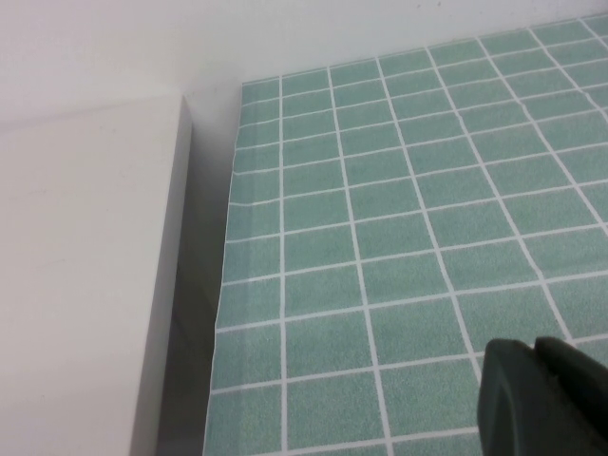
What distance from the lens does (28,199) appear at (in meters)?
0.471

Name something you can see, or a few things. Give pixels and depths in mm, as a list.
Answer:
- white block (85, 285): 377 mm
- green tiled table (427, 190): 413 mm

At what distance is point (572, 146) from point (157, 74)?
0.378 meters

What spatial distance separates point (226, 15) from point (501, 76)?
25.5cm

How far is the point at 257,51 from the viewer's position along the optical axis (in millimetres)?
564

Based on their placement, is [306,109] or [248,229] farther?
[306,109]

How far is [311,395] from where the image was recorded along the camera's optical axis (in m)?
0.299

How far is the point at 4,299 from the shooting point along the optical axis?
0.380 metres

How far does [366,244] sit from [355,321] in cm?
6.6

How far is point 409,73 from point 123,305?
349mm

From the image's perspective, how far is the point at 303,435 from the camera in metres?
0.282

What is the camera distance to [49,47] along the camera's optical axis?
54.2 cm

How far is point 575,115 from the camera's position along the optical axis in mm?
446

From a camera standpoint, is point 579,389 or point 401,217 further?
point 401,217

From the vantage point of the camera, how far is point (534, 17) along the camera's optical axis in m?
0.563

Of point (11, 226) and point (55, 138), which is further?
point (55, 138)

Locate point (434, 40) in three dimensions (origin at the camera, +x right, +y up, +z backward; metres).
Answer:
(0.126, 0.190, -0.571)

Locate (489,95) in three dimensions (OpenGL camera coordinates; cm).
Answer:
(15.6, 11.8, -49.6)
